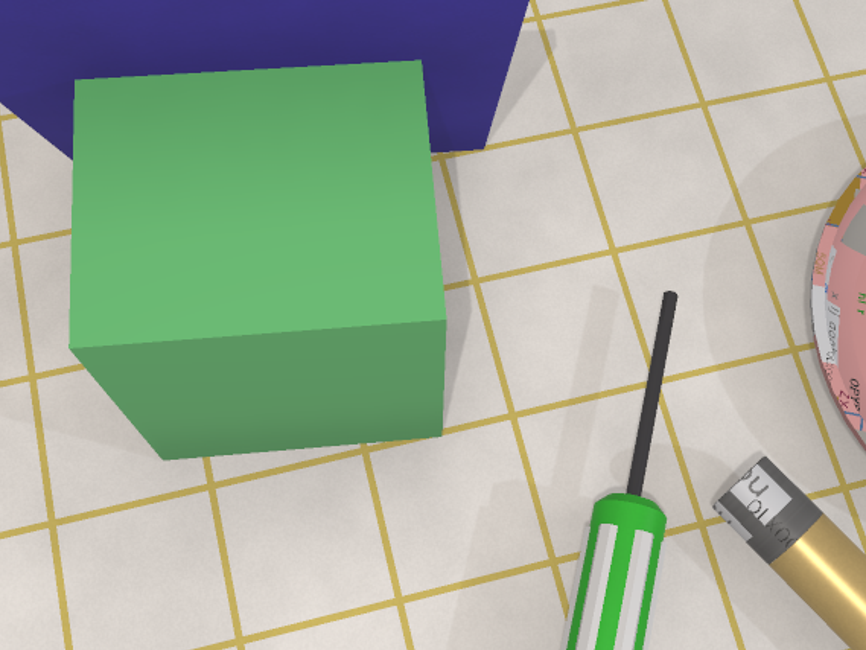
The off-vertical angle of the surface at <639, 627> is 38°.
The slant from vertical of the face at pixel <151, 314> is 90°.
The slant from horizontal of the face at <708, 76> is 0°.
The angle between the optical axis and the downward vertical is 22°.
